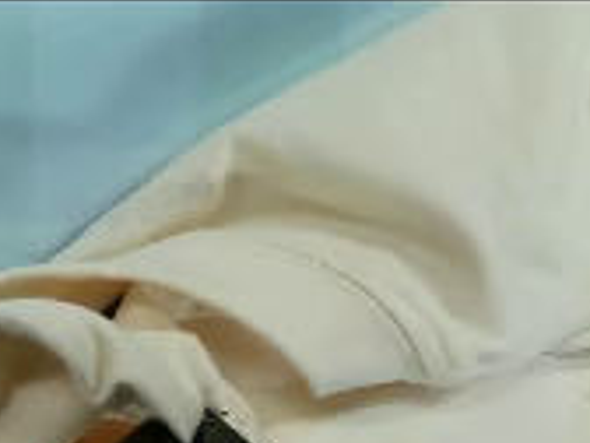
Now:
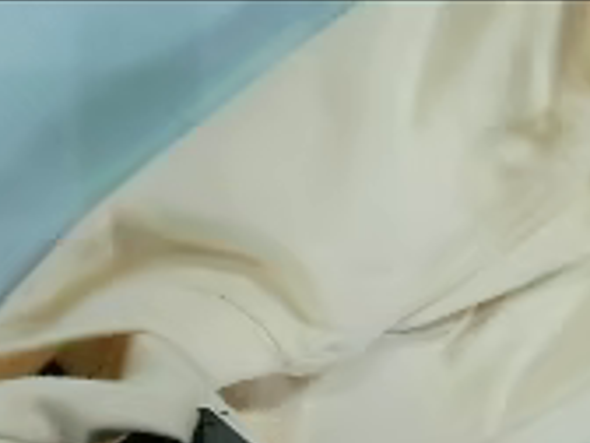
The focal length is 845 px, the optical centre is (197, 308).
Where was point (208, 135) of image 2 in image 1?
[358, 56]
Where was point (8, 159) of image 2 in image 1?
[108, 56]
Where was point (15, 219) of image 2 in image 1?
[108, 137]
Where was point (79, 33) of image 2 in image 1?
out of view
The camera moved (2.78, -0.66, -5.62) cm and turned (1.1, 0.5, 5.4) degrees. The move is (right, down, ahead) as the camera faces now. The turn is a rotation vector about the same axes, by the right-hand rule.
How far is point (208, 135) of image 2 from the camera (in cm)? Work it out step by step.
Same point in image 1: (358, 56)
Lens distortion: small
Without the rotation = (358, 56) rotated by (-1.1, -0.5, -5.4) degrees = (326, 60)
Disparity in x = 326 − 208 = 118 px
Pixels from centre = 326 − 197 = 129 px
Depth = (focal length × move right − pixels from centre × move ahead) / disparity = (845 × 2.78 − 129 × (-5.62)) / 118 = (2349.1 − (-724.98)) / 118 = 3074.08 / 118 = 26.1 cm
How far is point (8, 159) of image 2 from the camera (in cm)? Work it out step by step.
Same point in image 1: (108, 56)
Lens distortion: small
Without the rotation = (108, 56) rotated by (-1.1, -0.5, -5.4) degrees = (79, 83)
Disparity in y = 83 − 159 = -76 px
Pixels from centre = 83 − 308 = -225 px
Depth = (focal length × move down − pixels from centre × move ahead) / disparity = (845 × (-0.66) − (-225) × (-5.62)) / (-76) = (-557.7 − 1264.5) / (-76) = -1822.2 / (-76) = 24.0 cm
